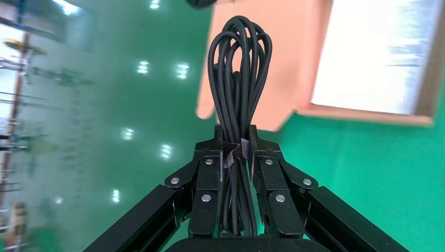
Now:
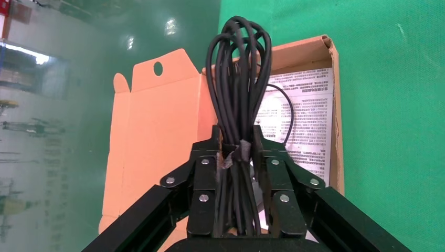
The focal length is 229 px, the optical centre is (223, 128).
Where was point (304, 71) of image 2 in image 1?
out of view
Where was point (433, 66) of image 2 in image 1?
out of view
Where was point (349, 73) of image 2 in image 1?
out of view
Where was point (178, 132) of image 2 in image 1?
[284, 26]
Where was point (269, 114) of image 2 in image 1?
[371, 11]
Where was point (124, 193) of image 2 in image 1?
hidden
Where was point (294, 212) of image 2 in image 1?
on the gripper
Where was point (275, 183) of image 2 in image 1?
on the gripper
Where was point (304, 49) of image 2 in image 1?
out of view
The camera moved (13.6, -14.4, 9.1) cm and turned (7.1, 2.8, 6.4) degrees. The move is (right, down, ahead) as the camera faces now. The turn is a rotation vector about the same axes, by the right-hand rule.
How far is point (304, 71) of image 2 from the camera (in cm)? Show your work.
Match in image 1: out of view, so can't triangulate
Estimated depth ≈ 27.5 cm
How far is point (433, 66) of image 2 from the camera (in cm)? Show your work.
Match in image 1: out of view, so can't triangulate
Estimated depth ≈ 20.8 cm
